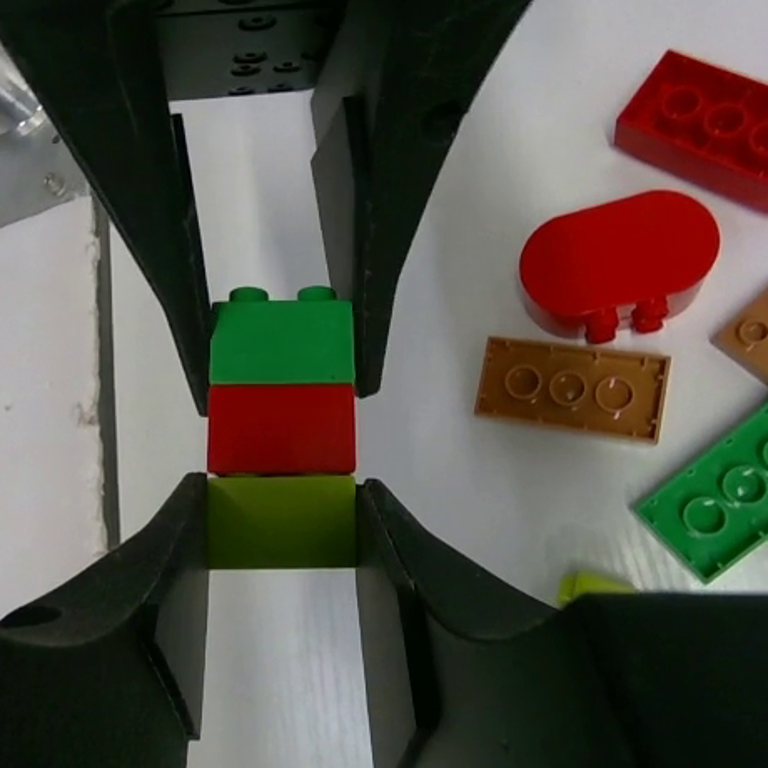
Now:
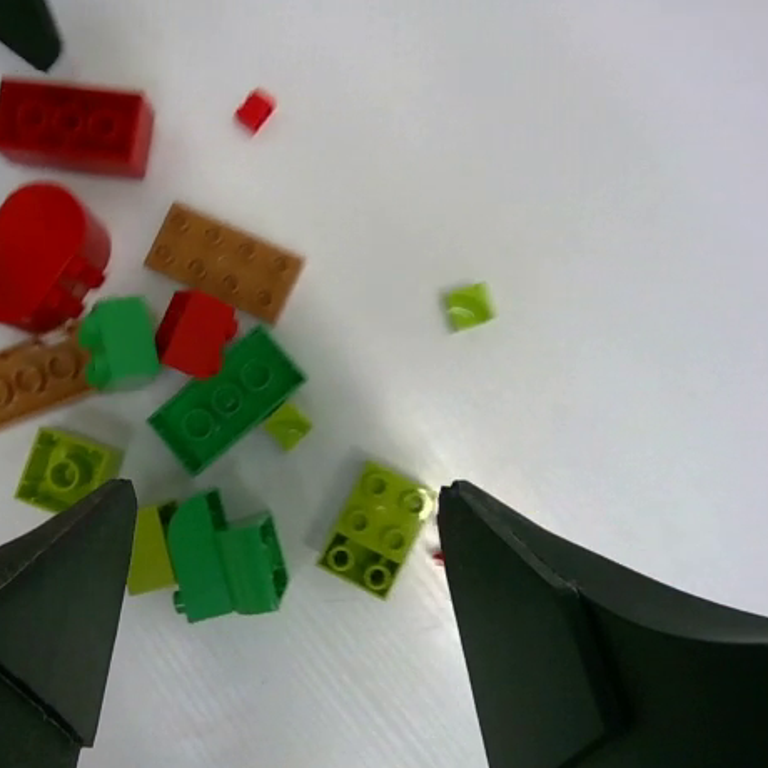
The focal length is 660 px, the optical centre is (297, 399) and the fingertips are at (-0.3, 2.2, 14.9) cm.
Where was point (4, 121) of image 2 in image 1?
[645, 98]
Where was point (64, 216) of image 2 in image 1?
[696, 239]
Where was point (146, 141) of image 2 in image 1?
out of view
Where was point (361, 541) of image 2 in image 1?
out of view
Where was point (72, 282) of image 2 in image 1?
[627, 311]
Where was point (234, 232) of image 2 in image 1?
out of view
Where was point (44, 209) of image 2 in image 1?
[677, 221]
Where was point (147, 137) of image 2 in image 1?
out of view
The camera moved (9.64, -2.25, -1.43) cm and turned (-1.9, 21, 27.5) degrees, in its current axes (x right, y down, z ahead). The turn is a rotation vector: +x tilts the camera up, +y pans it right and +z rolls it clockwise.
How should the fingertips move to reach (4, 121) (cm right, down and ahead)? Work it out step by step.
In image 1: (645, 98)
Lens distortion: small
Corrected for the turn = (645, 98) rotated by (1.9, -21, -27.5) degrees = (221, 30)
Parallax in x = 221 − 4 = 217 px
Pixels from centre = 221 − 297 = -76 px
Depth = (focal length × move right − pixels from centre × move ahead) ÷ parallax = (660 × 9.64 − (-76) × (-1.43)) ÷ 217 = (6362.4 − 108.68) ÷ 217 = 6253.72 ÷ 217 = 28.8 cm
Right of the camera ≈ -13.0 cm
Down from the camera ≈ -12.3 cm
From the fingertips = (right, down, depth) − fingertips = (-13.0, -12.3, 28.8) − (-0.3, 2.2, 14.9) = (-12.7, -14.5, 13.9) cm
Would the fingertips close on that exact spot? no
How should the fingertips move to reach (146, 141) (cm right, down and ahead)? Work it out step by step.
In image 1: out of view, so can't triangulate
Depth by eye ≈ 28.8 cm
Right of the camera ≈ -6.7 cm
Down from the camera ≈ -11.4 cm
From the fingertips = (right, down, depth) − fingertips = (-6.7, -11.4, 28.8) − (-0.3, 2.2, 14.9) = (-6.4, -13.6, 13.9) cm
Would the fingertips close on that exact spot? no
